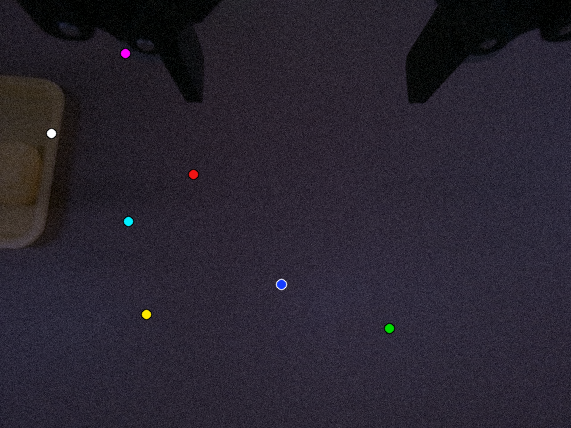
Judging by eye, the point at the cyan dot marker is 53 cm from the camera.
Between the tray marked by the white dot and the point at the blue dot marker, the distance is 42 cm.
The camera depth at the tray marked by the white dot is 52 cm.
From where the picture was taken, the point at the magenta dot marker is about 58 cm away.
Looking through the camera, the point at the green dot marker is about 56 cm away.
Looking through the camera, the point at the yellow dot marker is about 51 cm away.
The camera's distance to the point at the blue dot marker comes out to 55 cm.
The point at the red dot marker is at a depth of 56 cm.
